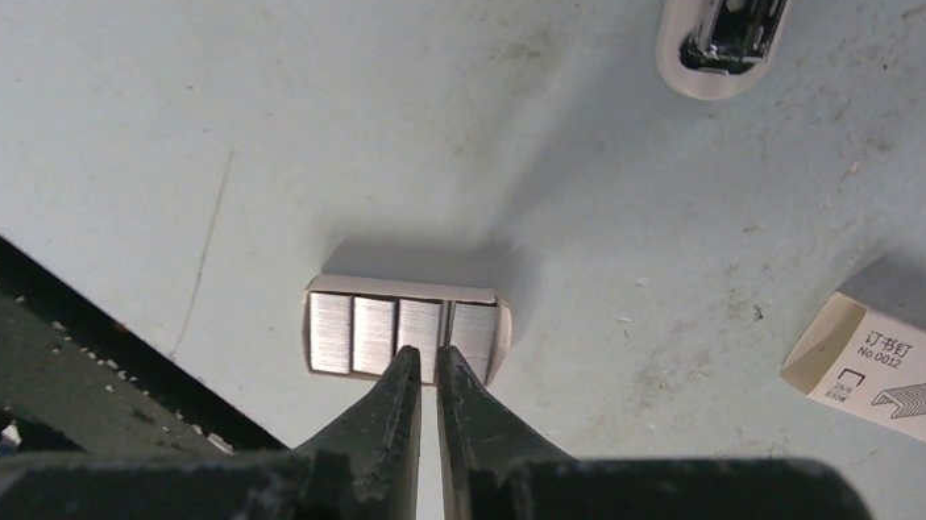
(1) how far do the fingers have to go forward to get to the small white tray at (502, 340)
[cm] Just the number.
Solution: 1.5
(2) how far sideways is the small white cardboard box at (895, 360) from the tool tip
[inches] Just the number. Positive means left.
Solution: -5.2
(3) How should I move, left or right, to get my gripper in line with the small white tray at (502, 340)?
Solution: right
